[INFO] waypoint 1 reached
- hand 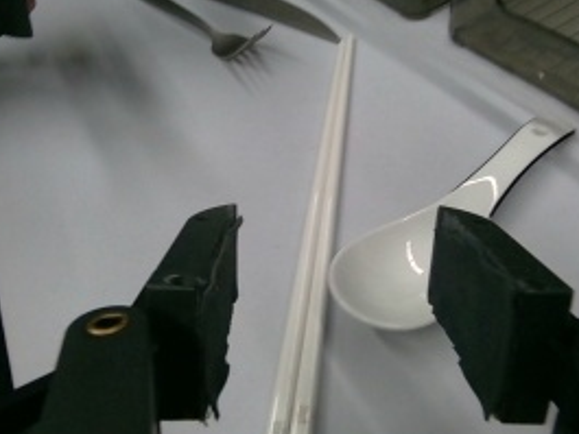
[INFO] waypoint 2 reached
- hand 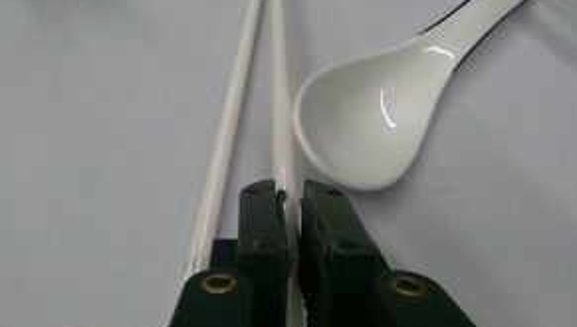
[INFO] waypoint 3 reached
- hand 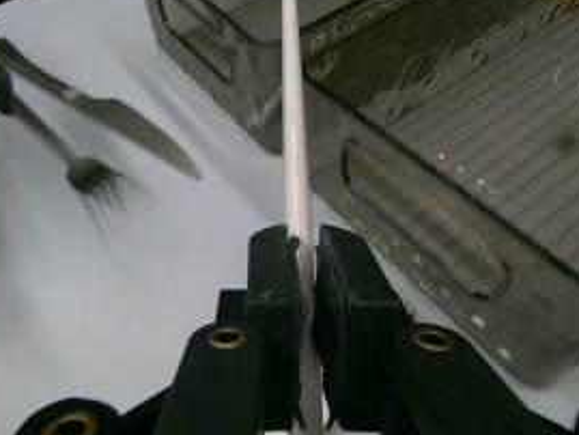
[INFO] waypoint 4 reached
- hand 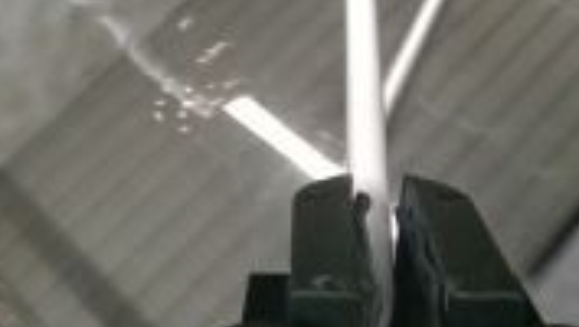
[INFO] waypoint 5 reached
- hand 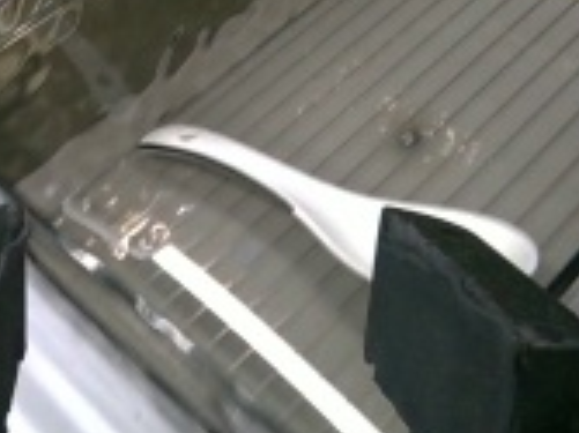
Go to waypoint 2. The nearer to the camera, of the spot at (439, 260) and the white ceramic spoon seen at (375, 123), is the spot at (439, 260).
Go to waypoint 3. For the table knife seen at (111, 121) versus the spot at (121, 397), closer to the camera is the spot at (121, 397).
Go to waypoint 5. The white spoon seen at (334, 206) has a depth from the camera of 25 cm.
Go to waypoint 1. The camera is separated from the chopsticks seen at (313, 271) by 19 cm.
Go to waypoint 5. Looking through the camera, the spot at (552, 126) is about 28 cm away.
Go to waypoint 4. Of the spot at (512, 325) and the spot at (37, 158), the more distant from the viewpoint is the spot at (37, 158).
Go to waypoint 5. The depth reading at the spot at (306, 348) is 23 cm.
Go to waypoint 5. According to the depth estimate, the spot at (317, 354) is 23 cm from the camera.
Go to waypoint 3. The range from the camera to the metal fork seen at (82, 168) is 28 cm.
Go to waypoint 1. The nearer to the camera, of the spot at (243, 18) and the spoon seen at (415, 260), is the spoon seen at (415, 260).
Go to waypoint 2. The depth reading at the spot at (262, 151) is 16 cm.
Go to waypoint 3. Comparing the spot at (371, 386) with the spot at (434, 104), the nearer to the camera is the spot at (371, 386).
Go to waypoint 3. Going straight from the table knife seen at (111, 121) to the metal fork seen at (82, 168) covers 4 cm.
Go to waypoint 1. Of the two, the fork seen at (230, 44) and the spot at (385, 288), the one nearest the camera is the spot at (385, 288).
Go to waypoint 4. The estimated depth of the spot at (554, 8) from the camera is 23 cm.
